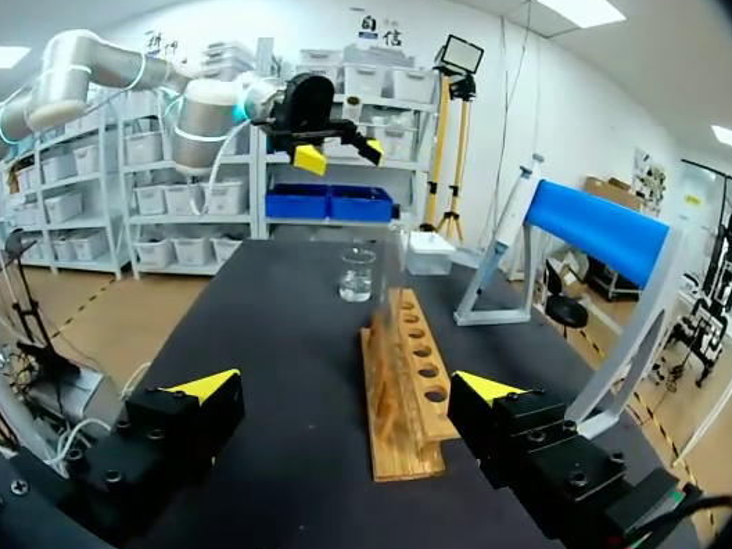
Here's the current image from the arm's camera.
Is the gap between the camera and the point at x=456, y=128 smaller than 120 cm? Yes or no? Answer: No.
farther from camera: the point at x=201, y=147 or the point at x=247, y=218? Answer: The point at x=247, y=218.
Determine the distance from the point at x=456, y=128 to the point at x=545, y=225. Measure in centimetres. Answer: Just about 225.6 cm.
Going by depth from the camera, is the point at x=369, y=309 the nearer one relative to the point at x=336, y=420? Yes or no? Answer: No.
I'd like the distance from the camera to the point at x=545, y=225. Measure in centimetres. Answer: I'd say 33.9 cm.
